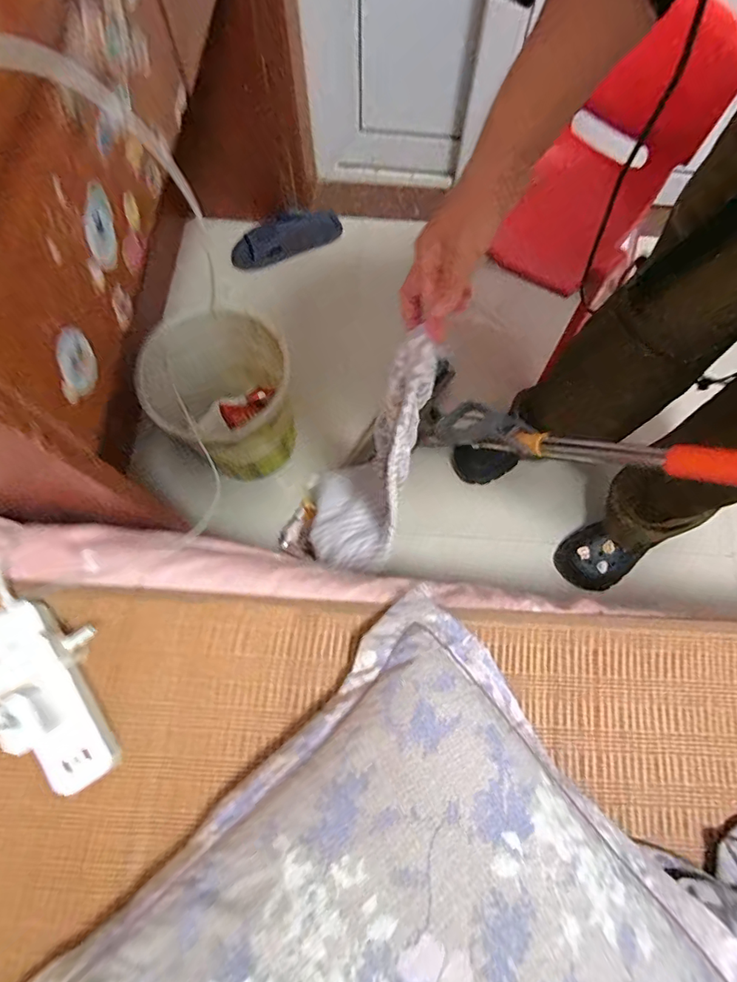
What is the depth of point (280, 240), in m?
1.185
